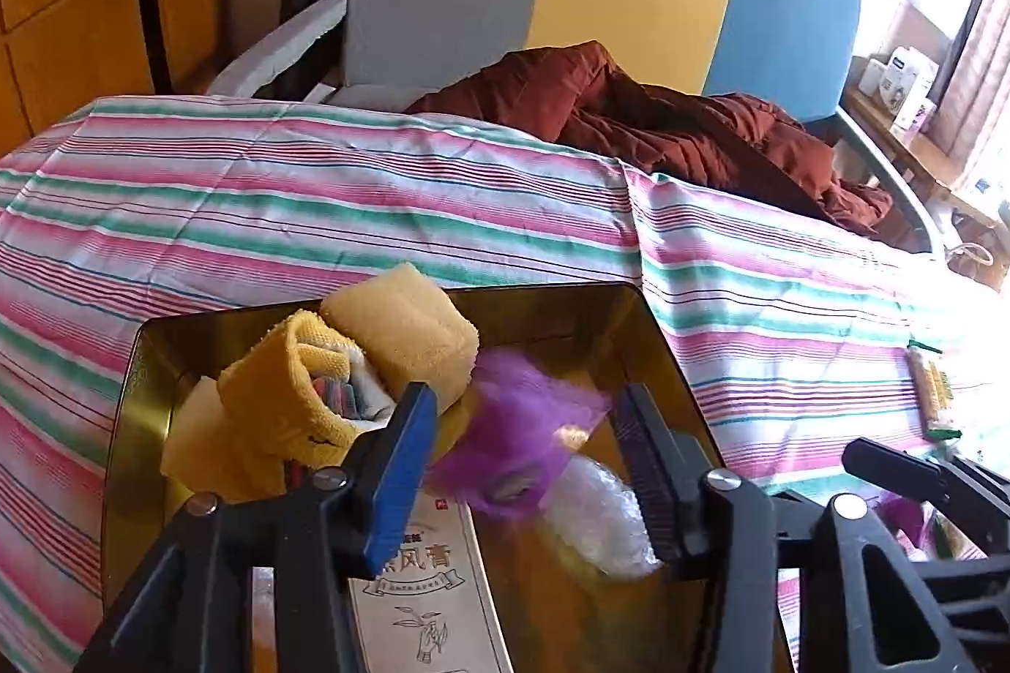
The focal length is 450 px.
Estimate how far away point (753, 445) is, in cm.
23.8
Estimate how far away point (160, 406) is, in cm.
17.4
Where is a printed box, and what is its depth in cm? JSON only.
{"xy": [426, 603], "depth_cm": 12.2}
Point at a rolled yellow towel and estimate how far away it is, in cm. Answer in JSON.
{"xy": [279, 399], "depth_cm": 12.4}
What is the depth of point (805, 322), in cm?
32.5
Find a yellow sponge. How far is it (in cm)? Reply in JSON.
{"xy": [404, 333], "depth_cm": 17.0}
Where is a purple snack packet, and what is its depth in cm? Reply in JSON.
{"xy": [521, 450], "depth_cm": 17.3}
